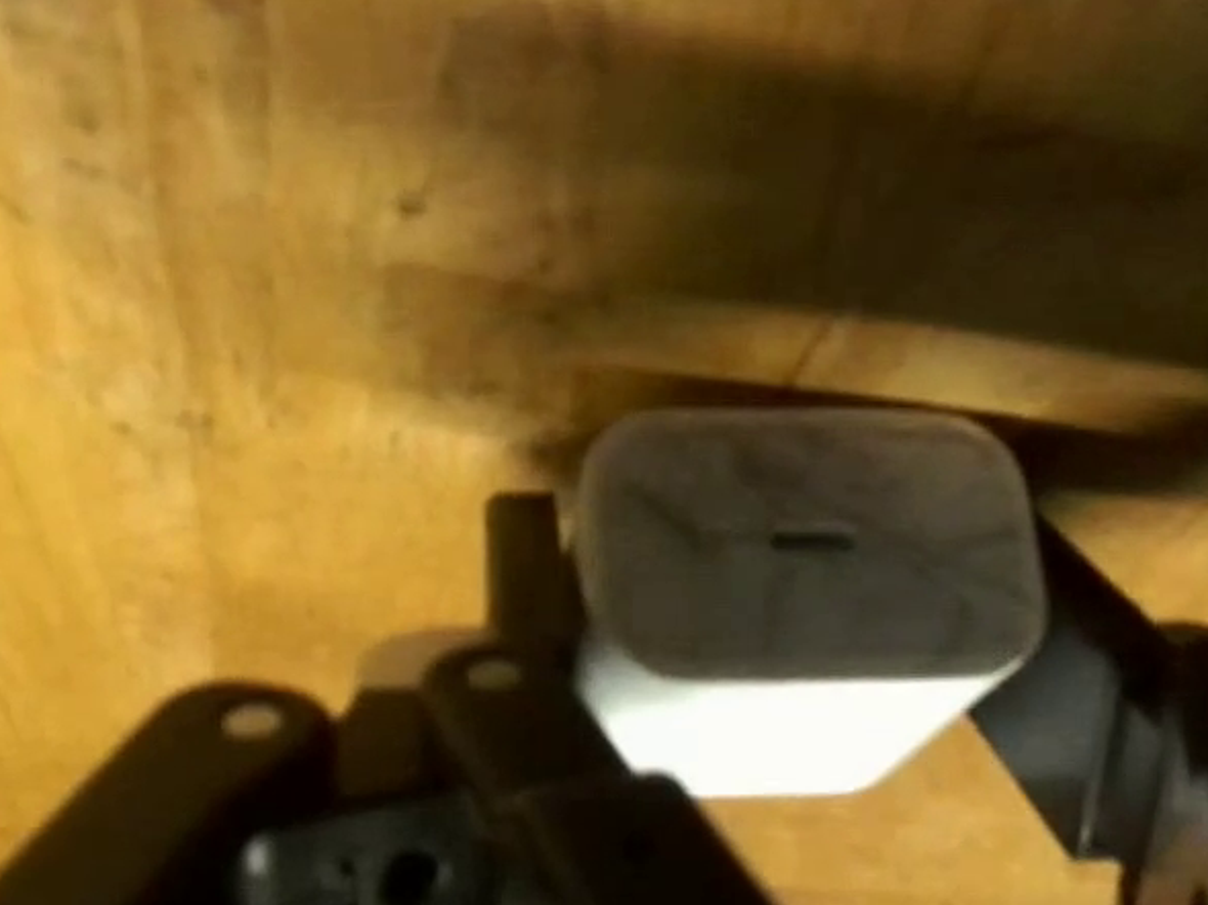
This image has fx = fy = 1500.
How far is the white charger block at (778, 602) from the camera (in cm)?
14.1
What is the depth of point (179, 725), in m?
0.114
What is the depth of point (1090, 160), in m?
0.116
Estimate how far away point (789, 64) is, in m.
0.110
